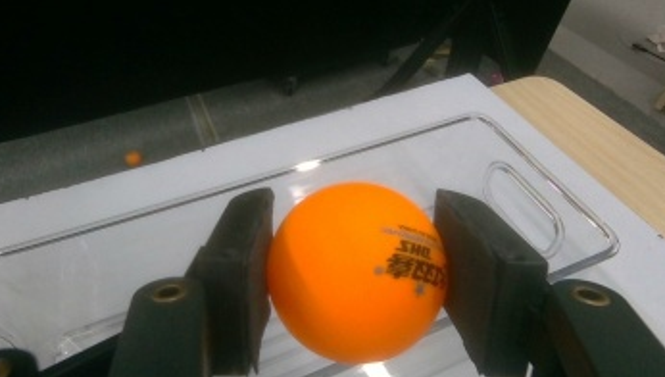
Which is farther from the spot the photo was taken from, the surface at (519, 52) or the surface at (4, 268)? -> the surface at (519, 52)
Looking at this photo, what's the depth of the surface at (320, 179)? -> around 0.217 m
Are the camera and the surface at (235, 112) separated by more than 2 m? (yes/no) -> no
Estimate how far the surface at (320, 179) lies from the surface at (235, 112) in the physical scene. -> around 1.206 m
